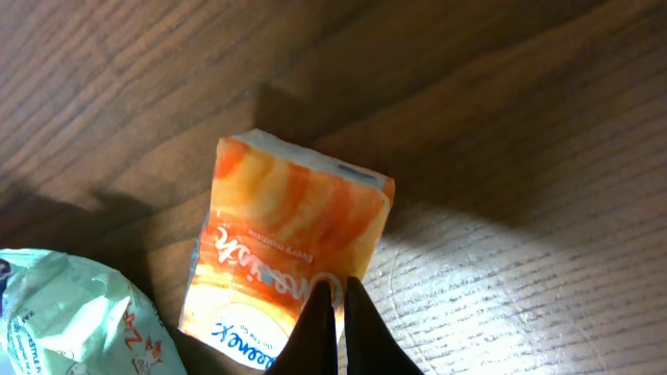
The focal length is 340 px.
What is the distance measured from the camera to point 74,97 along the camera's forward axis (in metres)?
0.14

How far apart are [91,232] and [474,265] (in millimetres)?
167

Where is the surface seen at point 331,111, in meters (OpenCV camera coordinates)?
(0.000, -0.025, 0.114)

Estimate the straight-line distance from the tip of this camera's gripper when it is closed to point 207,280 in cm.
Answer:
4.2

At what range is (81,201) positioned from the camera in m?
0.15

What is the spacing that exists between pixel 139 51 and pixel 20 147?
0.283ft

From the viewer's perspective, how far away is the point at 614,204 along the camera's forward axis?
3.74 inches

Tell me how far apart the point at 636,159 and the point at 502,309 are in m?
0.06

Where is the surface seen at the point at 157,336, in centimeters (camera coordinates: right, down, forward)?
(-7.8, 6.8, 15.2)

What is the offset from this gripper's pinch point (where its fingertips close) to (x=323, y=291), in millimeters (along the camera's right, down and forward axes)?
(-2, -8, -9)

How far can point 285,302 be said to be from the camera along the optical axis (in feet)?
0.33

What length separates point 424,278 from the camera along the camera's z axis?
4.55 inches

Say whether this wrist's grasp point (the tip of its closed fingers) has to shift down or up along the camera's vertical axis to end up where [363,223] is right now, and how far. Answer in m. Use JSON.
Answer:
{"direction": "up", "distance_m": 0.025}

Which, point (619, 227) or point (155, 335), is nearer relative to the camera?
point (619, 227)

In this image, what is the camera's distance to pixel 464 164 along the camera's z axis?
0.10 m

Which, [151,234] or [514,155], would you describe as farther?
[151,234]

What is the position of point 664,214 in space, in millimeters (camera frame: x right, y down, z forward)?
(92, 8, 92)

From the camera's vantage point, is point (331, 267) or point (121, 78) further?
point (121, 78)

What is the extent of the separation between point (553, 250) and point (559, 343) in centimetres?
3.2

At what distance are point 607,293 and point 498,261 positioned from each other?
0.03 m

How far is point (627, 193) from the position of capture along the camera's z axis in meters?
0.09

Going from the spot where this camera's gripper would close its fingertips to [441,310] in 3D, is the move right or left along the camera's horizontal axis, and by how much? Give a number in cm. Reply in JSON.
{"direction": "right", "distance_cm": 3.8}

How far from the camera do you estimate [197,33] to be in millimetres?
122

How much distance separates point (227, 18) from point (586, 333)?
15.7 cm

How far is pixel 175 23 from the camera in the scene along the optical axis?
0.12 metres
